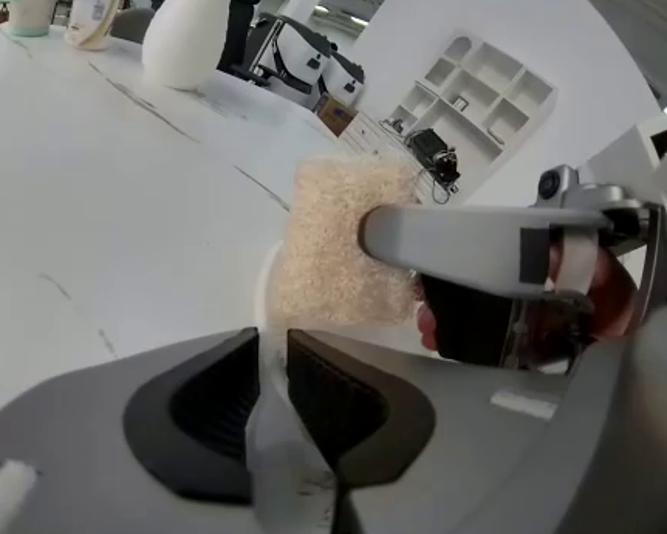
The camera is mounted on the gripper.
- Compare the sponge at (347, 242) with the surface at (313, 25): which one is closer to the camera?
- The sponge at (347, 242)
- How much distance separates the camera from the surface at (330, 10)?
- 345.7 cm
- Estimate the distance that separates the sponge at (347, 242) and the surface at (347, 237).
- 0.2 cm
